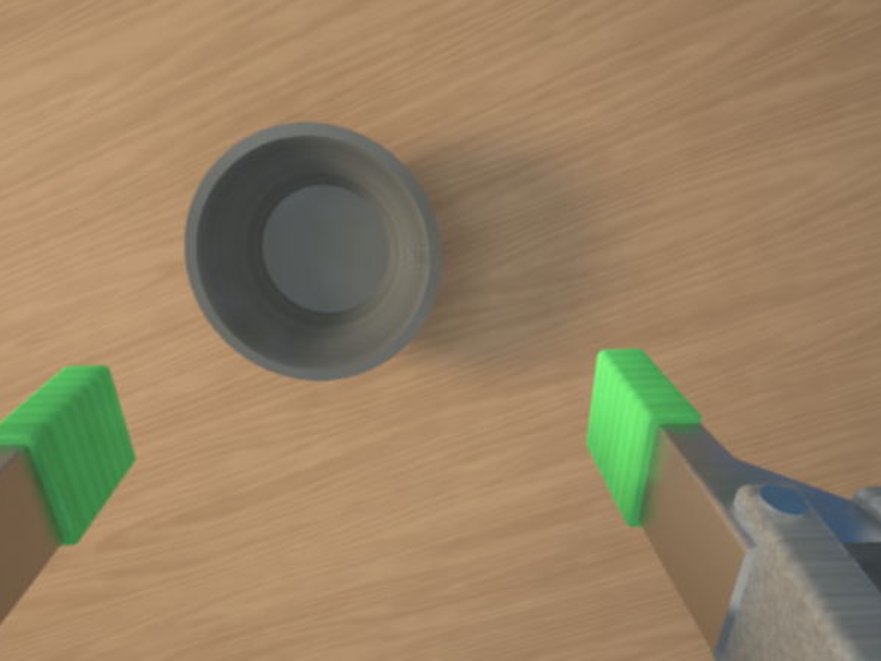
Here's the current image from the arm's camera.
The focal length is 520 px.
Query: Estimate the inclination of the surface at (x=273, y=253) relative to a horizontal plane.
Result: 0°.
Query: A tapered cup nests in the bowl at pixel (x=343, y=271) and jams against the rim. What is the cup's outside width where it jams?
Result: 94 mm.
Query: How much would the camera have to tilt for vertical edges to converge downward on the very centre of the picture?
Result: 16°.
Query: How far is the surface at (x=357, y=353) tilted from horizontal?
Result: 54°.
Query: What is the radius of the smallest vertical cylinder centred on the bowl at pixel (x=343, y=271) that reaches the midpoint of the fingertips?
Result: 37 mm.
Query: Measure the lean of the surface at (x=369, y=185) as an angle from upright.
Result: 35°.
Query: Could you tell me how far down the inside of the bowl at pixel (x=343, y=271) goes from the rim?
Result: 26 mm.
